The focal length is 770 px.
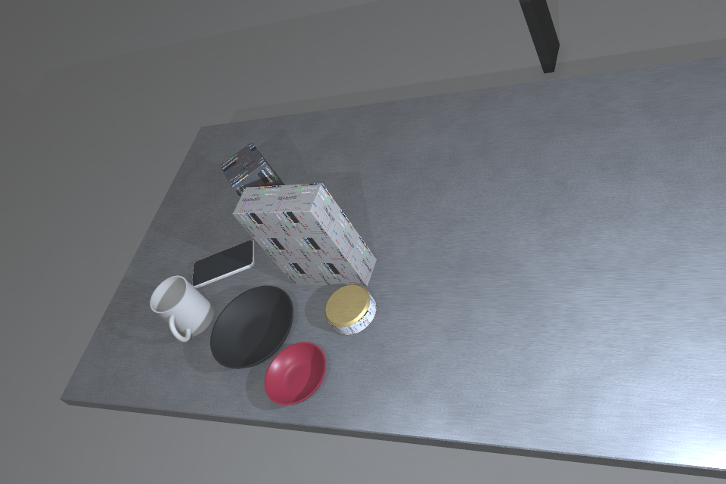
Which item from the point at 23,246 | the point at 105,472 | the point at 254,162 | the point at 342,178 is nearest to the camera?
the point at 254,162

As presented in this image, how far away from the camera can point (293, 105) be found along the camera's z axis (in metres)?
2.930

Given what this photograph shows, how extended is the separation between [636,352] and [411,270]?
408mm

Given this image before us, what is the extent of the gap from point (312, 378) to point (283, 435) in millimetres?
820

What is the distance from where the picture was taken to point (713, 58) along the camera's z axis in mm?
1319

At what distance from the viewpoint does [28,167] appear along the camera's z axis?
355.3cm

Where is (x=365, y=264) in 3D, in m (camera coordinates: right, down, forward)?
(0.005, 0.039, 1.339)

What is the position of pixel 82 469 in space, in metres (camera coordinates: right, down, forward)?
(-0.826, 0.670, 2.265)

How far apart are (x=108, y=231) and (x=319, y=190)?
6.443ft

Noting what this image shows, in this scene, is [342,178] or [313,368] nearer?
[313,368]

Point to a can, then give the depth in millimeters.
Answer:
[350,309], 1282 millimeters

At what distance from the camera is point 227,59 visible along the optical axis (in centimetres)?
336.4

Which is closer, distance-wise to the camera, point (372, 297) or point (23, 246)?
point (372, 297)

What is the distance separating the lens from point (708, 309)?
41.43 inches

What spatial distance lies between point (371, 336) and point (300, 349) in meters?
0.125

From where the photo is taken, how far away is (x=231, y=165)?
1345 millimetres

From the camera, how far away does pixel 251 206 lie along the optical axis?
4.148ft

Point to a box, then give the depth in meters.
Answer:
[305,234], 1.259 meters

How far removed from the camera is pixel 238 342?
139.2 centimetres
